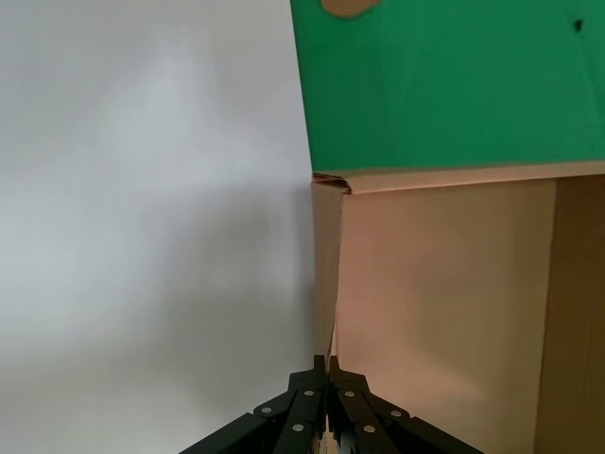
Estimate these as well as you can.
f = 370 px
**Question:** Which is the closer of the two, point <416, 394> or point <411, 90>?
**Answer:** That would be point <416, 394>.

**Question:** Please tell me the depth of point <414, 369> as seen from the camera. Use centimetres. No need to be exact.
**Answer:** 25 centimeters.

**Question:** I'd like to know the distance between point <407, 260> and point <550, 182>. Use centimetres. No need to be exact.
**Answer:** Approximately 13 centimeters.

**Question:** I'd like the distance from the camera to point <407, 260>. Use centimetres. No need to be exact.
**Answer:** Depth: 25 centimeters.

